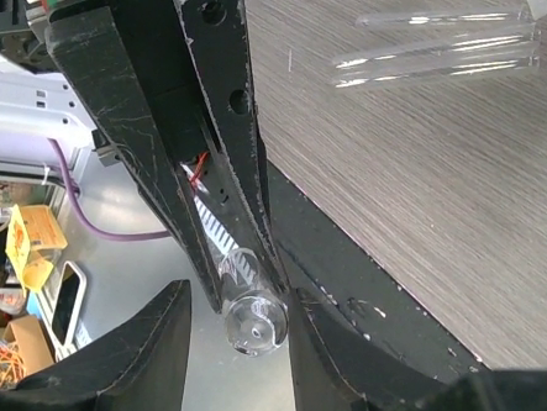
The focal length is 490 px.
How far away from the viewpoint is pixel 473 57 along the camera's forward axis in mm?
396

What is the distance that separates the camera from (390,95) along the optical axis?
1.457ft

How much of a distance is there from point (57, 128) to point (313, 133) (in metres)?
0.266

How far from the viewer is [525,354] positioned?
0.354m

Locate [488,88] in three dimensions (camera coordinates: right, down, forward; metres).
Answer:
(0.165, -0.090, 0.386)

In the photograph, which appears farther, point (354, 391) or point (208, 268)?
point (208, 268)

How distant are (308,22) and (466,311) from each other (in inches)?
12.80

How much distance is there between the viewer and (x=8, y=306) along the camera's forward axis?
3.231 m

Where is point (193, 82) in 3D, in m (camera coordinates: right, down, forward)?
(-0.031, -0.048, 0.189)

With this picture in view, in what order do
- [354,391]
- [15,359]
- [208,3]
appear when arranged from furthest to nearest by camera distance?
1. [15,359]
2. [208,3]
3. [354,391]

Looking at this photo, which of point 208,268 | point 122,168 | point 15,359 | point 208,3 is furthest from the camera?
point 15,359

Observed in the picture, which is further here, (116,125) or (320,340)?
(116,125)

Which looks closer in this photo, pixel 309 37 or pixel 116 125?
pixel 116 125

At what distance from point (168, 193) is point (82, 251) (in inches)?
29.02

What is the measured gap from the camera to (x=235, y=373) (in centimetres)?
55.7

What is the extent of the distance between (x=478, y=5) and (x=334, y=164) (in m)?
0.177

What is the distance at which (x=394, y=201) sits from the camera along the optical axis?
435 mm

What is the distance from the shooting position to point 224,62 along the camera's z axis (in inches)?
6.56

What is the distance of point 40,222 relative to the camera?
88.6cm

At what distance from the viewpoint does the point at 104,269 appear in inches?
31.09

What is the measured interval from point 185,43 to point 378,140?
303 millimetres

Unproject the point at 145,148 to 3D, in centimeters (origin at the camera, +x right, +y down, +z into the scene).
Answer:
(-4.6, -2.0, 17.3)

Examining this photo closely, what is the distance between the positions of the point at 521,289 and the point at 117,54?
328 mm
